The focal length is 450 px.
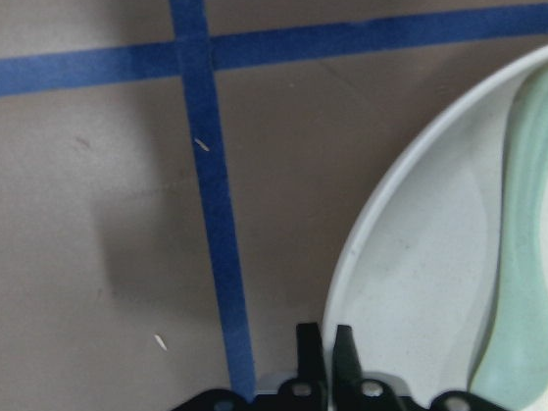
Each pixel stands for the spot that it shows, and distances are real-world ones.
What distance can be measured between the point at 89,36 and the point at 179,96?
3.3 centimetres

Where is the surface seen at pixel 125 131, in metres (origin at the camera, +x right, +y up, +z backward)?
(-0.051, 0.025, -0.156)

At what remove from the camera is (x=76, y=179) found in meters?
0.157

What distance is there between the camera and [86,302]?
16.9cm

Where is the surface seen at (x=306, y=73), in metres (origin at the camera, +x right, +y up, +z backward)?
(0.011, 0.047, -0.161)

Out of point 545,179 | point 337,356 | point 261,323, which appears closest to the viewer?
point 337,356

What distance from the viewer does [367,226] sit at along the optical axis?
0.149 metres

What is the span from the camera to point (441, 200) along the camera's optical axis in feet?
0.507

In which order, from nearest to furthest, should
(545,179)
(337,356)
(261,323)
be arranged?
(337,356)
(545,179)
(261,323)

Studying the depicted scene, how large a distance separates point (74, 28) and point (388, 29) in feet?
0.348

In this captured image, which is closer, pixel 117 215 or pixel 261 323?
pixel 117 215

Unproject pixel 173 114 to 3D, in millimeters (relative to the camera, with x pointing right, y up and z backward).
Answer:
(-35, 32, -157)

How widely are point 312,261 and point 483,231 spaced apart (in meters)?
0.065

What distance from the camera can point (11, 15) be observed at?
0.455 feet

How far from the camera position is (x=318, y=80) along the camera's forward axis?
0.533 feet

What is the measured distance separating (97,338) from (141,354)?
0.059ft

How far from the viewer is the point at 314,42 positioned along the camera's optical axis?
6.21 inches

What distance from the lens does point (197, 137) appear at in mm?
161

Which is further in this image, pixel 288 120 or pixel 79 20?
pixel 288 120

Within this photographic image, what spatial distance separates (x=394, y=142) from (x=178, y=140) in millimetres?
82

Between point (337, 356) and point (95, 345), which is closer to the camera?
point (337, 356)

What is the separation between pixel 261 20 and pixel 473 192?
94mm

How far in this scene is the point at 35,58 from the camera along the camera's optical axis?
0.143 metres
